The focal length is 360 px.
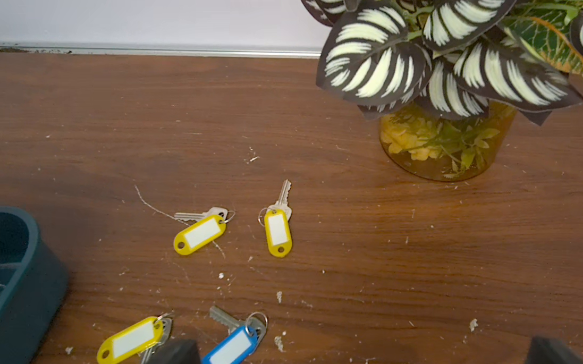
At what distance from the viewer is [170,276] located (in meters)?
0.363

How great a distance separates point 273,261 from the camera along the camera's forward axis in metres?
0.355

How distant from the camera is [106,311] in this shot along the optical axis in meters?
0.350

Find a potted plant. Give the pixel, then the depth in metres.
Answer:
(484,3), 0.154 metres

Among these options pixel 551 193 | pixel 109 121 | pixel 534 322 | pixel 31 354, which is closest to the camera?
pixel 534 322

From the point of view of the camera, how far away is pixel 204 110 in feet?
1.700

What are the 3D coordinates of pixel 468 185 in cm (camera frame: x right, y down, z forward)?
(20.0, 0.3, 37.5)

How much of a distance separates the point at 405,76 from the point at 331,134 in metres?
0.271

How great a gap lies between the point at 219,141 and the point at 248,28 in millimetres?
193

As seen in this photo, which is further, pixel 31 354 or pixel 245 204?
pixel 245 204

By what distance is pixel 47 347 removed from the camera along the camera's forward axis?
1.109 feet

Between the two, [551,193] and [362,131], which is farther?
[362,131]

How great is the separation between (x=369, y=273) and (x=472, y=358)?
10.5cm

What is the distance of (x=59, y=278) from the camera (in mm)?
344

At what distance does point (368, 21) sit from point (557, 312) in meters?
0.281

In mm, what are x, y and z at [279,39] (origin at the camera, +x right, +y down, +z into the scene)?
(-14, -209, 557)

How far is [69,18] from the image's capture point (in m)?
0.609

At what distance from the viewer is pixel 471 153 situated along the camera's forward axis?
0.349 meters
